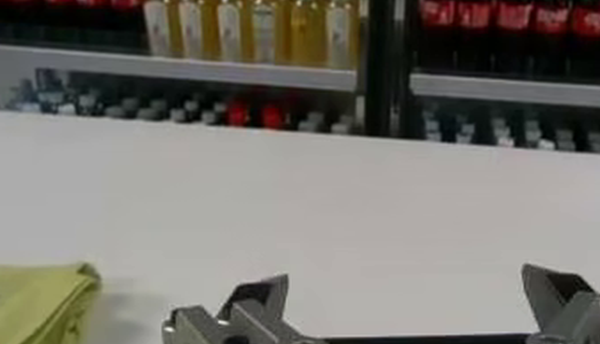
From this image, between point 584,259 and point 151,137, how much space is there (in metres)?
0.452

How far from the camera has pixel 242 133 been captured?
26.23 inches

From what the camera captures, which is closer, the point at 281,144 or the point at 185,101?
the point at 281,144

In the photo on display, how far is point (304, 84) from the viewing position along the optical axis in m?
1.157

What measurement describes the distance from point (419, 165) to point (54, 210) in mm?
330

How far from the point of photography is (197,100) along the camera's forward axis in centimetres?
141.5

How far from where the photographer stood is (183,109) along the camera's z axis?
1393mm

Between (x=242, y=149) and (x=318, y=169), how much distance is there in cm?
9.0

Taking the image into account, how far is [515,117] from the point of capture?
1.257 meters

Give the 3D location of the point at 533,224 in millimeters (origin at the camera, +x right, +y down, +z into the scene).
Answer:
(198, 45, 479)

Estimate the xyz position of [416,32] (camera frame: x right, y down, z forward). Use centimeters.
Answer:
(22.0, -26.4, 109.1)

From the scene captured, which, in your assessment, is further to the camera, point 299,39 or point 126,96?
point 126,96

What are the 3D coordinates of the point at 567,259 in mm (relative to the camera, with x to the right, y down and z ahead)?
(207, 68, 432)

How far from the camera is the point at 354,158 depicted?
23.76 inches

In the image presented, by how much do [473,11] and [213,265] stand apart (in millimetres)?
803

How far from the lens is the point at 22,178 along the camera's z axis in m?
0.579

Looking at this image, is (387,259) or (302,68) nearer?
(387,259)

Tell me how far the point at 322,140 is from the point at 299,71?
523 mm

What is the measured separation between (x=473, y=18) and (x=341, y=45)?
0.254m

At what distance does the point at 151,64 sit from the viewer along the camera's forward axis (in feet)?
3.979

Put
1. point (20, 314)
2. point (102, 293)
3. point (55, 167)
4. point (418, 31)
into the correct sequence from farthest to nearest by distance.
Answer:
1. point (418, 31)
2. point (55, 167)
3. point (102, 293)
4. point (20, 314)

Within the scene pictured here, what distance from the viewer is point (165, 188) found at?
0.553 metres

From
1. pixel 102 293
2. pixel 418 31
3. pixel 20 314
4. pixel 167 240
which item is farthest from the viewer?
pixel 418 31
